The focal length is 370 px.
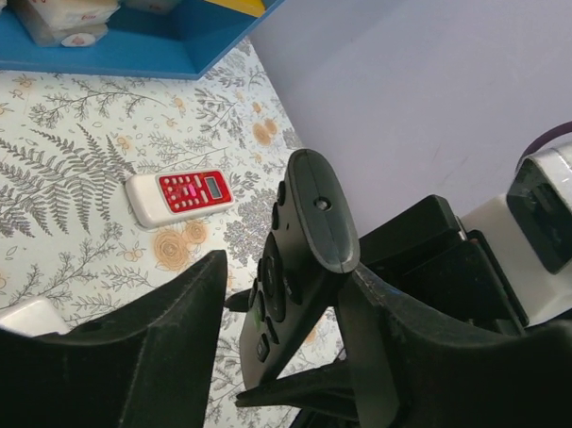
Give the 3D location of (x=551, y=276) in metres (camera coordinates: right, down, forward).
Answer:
(0.116, 0.027, 0.160)

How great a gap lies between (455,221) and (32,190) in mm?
312

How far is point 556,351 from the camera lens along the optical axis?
33mm

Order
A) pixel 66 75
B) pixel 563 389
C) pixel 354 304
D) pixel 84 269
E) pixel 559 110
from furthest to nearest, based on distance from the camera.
1. pixel 559 110
2. pixel 66 75
3. pixel 84 269
4. pixel 354 304
5. pixel 563 389

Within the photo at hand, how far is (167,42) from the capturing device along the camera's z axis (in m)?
0.478

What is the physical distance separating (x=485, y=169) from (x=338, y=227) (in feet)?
1.906

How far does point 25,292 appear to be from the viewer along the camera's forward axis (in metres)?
0.266

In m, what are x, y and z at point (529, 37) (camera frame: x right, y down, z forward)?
(0.347, -0.253, 0.525)

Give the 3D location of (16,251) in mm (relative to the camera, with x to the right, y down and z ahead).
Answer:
(-201, 28, 272)

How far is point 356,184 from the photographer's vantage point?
27.89 inches

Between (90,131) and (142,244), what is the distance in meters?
0.122

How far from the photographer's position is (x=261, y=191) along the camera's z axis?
0.538 m

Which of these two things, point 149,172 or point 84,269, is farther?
point 149,172

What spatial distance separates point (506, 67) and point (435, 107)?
11.0cm

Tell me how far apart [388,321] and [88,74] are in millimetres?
410

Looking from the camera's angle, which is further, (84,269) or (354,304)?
(84,269)

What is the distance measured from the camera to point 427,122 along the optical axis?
62.0cm

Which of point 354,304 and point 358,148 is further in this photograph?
point 358,148

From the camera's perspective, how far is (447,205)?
0.187 m

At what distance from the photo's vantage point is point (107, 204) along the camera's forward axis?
13.49 inches

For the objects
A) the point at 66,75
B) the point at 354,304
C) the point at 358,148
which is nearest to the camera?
the point at 354,304

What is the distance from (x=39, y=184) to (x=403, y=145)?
0.545 metres

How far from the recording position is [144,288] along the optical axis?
0.339m
